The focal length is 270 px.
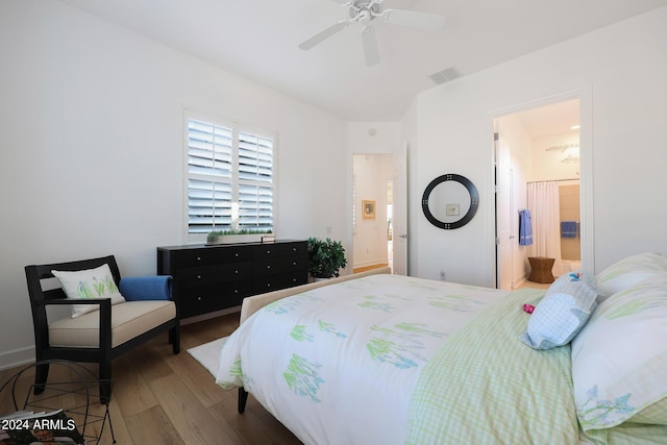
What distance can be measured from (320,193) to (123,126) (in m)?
2.69

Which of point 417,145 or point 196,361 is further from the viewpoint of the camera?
point 417,145

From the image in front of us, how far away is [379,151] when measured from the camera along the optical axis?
16.6 ft

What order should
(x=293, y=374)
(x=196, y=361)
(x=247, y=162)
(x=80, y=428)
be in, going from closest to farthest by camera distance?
(x=293, y=374) → (x=80, y=428) → (x=196, y=361) → (x=247, y=162)

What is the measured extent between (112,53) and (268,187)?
6.78ft

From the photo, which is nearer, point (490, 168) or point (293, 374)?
point (293, 374)

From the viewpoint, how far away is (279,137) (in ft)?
13.3

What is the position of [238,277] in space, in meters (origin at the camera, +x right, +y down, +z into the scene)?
(-1.06, 0.61, 3.05)

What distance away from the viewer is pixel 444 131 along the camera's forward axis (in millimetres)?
3770

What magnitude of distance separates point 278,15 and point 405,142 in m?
2.59

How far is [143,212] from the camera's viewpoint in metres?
2.80

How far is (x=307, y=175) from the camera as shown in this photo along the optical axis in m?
4.41

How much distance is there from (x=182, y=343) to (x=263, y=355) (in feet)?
5.69

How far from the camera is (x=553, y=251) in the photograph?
5.21m

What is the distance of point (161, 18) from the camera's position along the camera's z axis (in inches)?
101

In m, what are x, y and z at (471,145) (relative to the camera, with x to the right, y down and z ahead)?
(1.79, -1.00, 3.56)

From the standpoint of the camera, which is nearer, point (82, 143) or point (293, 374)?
point (293, 374)

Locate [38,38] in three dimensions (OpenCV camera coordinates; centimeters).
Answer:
(-244, -153, 227)

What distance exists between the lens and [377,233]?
7262mm

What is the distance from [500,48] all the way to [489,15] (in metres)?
0.65

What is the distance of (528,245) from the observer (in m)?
5.09

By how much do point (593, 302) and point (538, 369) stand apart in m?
0.40

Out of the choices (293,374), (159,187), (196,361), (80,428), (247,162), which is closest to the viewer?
(293,374)
